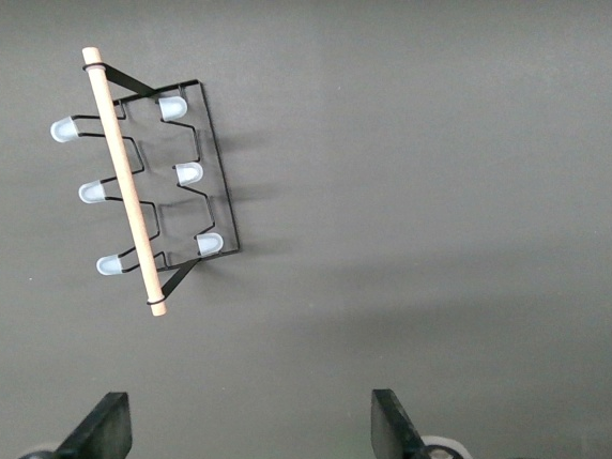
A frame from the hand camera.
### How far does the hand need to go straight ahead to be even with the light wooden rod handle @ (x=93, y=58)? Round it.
About 21 cm

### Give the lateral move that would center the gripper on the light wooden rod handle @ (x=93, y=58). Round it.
15 cm to the left

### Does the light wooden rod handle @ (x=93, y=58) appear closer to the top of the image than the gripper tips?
Yes

